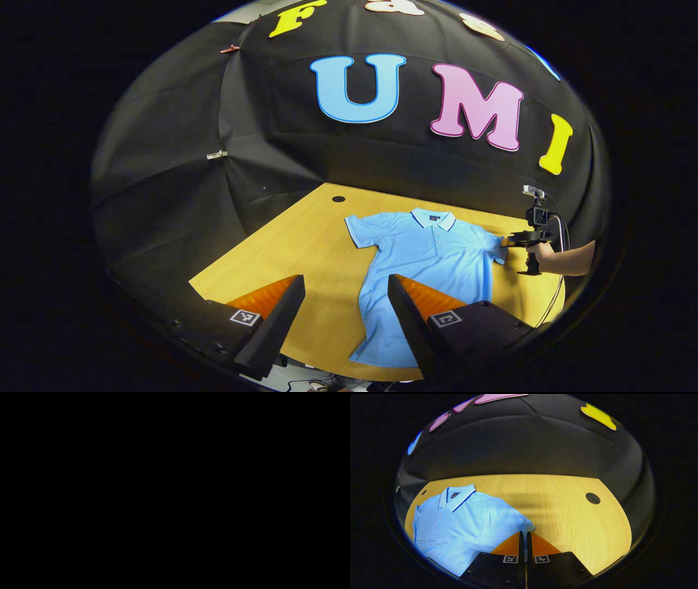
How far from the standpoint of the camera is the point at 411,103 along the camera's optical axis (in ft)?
1.488

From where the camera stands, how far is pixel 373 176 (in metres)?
0.700

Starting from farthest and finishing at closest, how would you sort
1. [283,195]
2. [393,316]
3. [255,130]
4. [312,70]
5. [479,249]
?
[283,195], [255,130], [312,70], [479,249], [393,316]

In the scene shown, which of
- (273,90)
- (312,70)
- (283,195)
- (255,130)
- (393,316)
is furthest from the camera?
(283,195)

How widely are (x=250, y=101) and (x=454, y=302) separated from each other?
0.933m

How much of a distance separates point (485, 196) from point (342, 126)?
24.80 inches

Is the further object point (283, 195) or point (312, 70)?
point (283, 195)

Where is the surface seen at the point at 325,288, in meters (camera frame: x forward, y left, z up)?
(0.310, 0.047, -0.208)

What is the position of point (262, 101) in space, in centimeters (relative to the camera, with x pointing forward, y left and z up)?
(59.3, 38.4, 49.7)

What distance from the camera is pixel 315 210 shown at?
1.960ft

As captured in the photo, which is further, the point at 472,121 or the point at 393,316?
the point at 472,121

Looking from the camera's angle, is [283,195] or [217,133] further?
[283,195]

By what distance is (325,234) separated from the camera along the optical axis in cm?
48.4

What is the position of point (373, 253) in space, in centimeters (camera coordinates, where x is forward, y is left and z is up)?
(41.2, -6.4, -15.4)

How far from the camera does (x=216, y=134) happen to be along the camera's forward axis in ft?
1.746

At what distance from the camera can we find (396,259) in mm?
386

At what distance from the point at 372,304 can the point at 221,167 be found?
77.9 cm

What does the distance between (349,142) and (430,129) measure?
0.299 meters

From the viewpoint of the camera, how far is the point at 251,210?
2.484 feet

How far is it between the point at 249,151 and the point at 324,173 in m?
0.367

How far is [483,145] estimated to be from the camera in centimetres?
43.2

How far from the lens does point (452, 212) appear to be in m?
0.608

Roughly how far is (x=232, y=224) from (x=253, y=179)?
0.265 m
